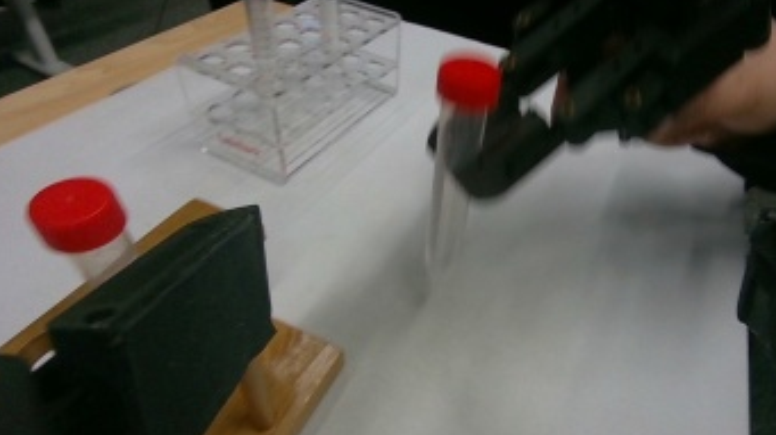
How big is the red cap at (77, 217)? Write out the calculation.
True span ≈ 2.1 cm
Edge pixels: (60, 182), (92, 247)
Span in the image = √((92 - 60)² + (247 - 182)²) = 72 px
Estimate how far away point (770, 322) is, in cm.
8.0
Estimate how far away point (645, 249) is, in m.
0.335
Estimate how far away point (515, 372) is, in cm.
25.8
